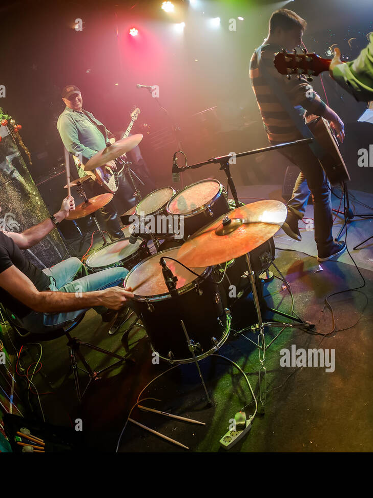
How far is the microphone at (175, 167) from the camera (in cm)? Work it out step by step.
Edge pixels: (175, 151), (175, 182)
Real span across the view ≈ 27.8 cm
Span in the image = 182 - 151 = 31 px
Focal length ≈ 320 px
Distance = focal length * real span / span in the image = 320 * 27.8 / 31 = 287.0 cm
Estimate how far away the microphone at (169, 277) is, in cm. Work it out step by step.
Edge pixels: (161, 257), (177, 295)
Real span across the view ≈ 27.2 cm
Span in the image = sqrt((177 - 161)^2 + (295 - 257)^2) = 41 px
Distance = focal length * real span / span in the image = 320 * 27.2 / 41 = 212.3 cm
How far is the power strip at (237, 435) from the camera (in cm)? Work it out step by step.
Edge pixels: (248, 420), (222, 448)
Real span across the view ≈ 26.9 cm
Span in the image = sqrt((248 - 222)^2 + (448 - 420)^2) = 38 px
Distance = focal length * real span / span in the image = 320 * 26.9 / 38 = 226.5 cm
